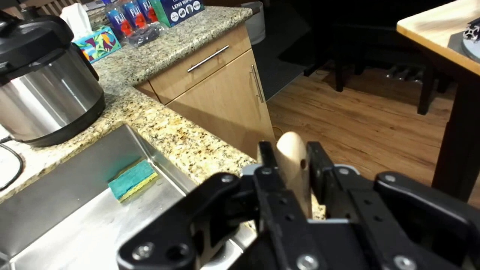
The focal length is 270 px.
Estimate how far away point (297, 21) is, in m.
2.838
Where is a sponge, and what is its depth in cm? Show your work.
Pixel: (132, 180)
Opposite edges: (113, 193), (150, 167)
Apparent span = √((150 − 113)² + (193 − 167)²) = 45 px
True span ≈ 11.0 cm
Distance from the camera = focal length × true span / apparent span = 270 × 11.0 / 45 = 66.0 cm
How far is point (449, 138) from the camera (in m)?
0.667
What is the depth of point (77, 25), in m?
1.044
